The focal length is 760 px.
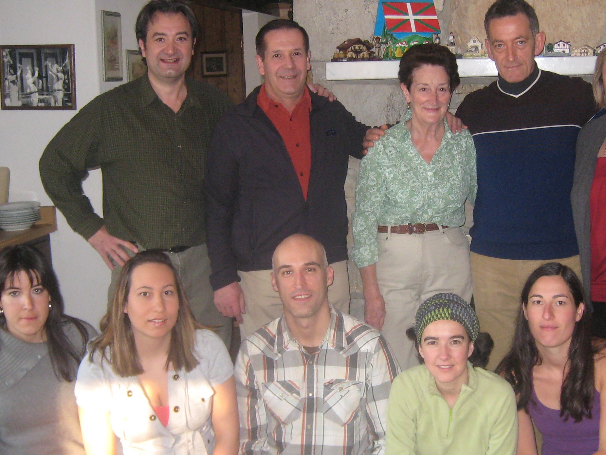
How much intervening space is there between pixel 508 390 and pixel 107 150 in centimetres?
147

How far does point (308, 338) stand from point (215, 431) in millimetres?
358

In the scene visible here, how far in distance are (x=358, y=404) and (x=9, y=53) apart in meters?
2.72

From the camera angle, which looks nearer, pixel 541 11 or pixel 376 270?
pixel 376 270

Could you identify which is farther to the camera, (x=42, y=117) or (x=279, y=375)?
(x=42, y=117)

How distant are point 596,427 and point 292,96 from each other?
134 centimetres

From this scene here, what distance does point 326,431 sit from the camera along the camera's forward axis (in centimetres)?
199

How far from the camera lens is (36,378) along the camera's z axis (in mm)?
2089

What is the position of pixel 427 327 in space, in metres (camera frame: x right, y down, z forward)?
(0.31, 0.25, 1.91)

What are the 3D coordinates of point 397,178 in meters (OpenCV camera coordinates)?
(0.29, -0.15, 2.34)

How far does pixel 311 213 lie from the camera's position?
2.45 meters

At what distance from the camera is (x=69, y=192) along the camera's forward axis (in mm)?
2604

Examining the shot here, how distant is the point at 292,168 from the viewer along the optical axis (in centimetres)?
242

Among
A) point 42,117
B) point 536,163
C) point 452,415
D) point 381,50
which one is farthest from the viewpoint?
point 42,117

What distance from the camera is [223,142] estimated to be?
245cm

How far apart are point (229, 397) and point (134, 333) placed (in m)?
0.30

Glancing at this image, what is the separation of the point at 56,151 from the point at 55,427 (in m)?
0.93

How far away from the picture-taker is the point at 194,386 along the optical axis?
203 cm

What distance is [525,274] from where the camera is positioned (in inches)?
89.8

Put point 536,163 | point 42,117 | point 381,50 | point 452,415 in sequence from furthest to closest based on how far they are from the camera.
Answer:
1. point 42,117
2. point 381,50
3. point 536,163
4. point 452,415

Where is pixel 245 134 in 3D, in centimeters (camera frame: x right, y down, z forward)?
(-18, -29, 243)

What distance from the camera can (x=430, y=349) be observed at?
1892mm

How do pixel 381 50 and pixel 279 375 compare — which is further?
pixel 381 50
